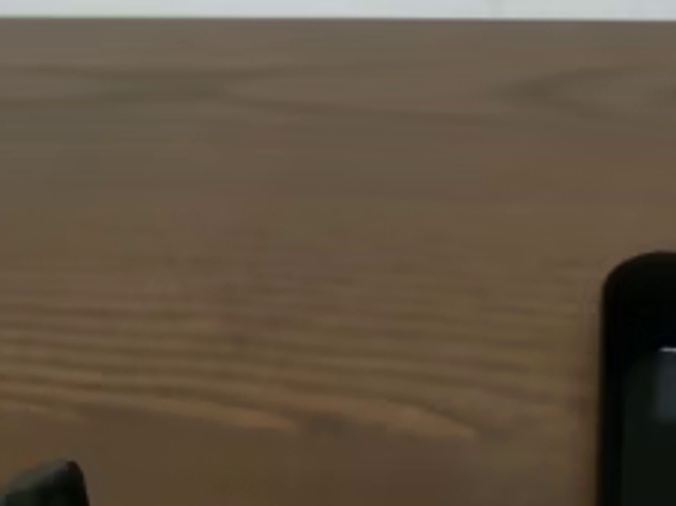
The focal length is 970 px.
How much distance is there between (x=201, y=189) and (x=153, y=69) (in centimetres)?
14.8

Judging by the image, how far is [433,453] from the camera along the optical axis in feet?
1.061

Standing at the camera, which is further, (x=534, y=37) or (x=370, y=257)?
(x=534, y=37)

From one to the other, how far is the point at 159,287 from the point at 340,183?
3.94 inches

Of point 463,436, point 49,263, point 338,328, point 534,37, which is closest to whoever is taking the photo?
point 463,436

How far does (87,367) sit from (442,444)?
0.456ft

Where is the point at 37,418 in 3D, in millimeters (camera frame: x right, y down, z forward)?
(-102, 56, 362)

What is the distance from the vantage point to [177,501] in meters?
0.322

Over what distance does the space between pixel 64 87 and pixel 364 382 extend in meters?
0.319

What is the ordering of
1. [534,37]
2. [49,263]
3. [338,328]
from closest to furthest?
[338,328] < [49,263] < [534,37]

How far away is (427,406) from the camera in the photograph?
1.114 feet

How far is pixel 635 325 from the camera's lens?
334mm

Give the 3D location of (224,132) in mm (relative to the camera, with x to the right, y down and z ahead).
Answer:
(-57, -64, 519)

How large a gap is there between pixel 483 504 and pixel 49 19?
49.9 centimetres

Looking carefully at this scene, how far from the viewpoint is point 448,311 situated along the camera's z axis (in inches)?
14.93

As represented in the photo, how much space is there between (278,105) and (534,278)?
20.5 cm

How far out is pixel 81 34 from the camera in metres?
0.647

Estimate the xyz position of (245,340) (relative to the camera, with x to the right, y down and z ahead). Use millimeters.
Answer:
(-33, 33, 381)

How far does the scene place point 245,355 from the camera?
37.4 cm

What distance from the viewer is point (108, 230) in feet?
1.491

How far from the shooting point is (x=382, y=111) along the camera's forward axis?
20.42 inches

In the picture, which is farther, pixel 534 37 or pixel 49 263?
pixel 534 37
